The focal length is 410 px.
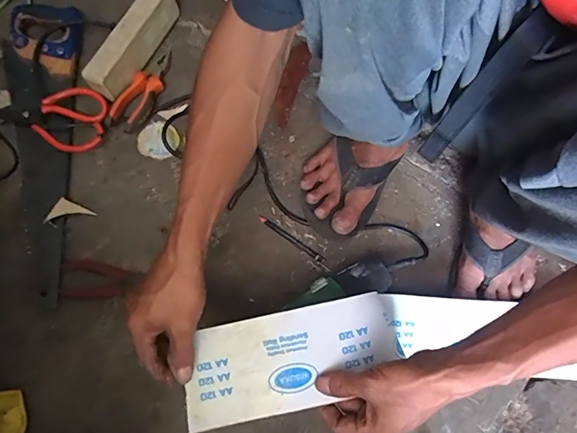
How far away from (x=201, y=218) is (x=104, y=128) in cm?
32.0

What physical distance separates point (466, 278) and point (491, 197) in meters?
0.155

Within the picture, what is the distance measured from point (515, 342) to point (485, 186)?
0.184 meters

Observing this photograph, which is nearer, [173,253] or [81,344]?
[173,253]

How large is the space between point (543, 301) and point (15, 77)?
2.507 feet

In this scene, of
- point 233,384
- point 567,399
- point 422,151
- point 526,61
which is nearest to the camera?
point 526,61

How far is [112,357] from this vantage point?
0.539m

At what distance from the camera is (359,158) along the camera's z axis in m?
0.569

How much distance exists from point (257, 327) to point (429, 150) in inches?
11.10

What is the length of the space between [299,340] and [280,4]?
0.327m

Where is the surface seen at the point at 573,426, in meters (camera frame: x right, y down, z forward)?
(0.367, 0.270, 0.523)

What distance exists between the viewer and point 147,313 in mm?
380

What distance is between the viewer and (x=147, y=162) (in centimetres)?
61.8

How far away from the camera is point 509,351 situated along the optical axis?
355mm

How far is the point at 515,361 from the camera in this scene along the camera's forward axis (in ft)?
1.146

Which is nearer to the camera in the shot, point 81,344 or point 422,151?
point 422,151

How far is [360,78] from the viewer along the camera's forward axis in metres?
0.314

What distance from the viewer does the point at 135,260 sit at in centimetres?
57.2

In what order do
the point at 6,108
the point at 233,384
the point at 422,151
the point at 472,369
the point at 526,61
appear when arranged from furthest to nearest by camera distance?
the point at 6,108 > the point at 422,151 > the point at 233,384 > the point at 472,369 > the point at 526,61

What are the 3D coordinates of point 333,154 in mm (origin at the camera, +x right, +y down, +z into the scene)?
(66, -92, 597)

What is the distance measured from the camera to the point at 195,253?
387 mm

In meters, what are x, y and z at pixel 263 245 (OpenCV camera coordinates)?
(-0.037, 0.042, 0.589)

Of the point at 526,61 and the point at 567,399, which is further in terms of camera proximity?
the point at 567,399
